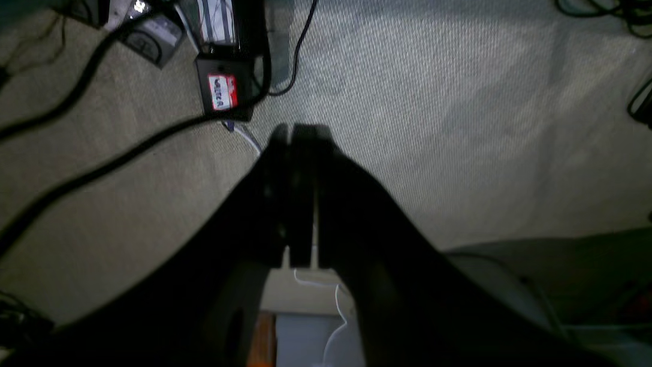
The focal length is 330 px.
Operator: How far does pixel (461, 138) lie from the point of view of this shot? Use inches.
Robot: Roughly 29.3 in.
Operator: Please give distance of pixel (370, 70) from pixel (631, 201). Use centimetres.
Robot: Roughly 81.3 cm.
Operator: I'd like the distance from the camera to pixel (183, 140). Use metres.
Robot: Roughly 0.729 m.
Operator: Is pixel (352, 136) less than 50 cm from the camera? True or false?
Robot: False.
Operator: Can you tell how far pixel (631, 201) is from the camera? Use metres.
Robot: Roughly 0.901 m.
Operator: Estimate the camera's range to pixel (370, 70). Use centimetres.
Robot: Roughly 63.0 cm.
